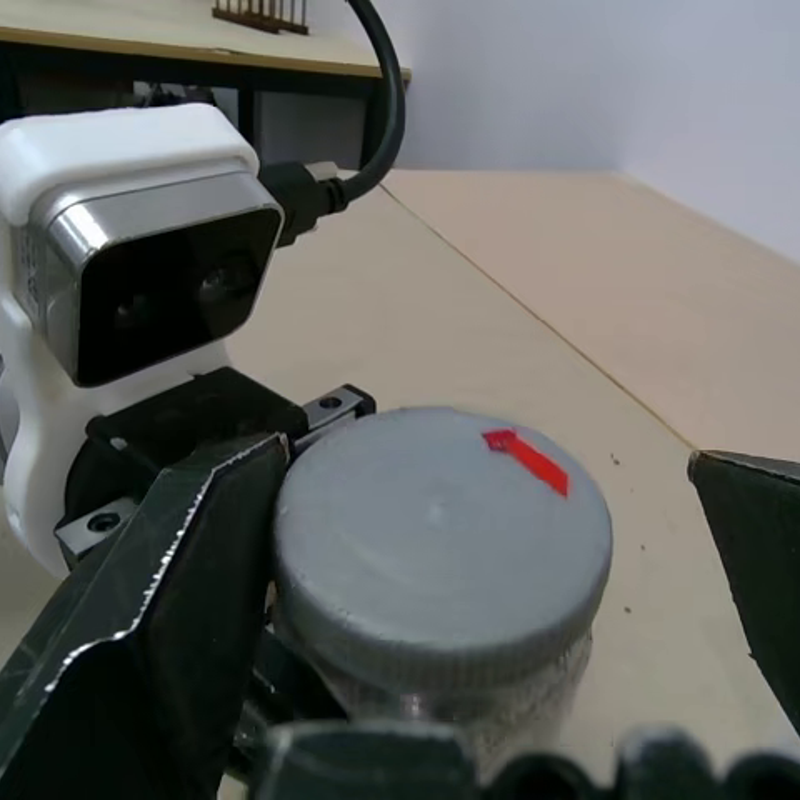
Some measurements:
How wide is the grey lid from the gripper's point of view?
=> about 4.4 centimetres
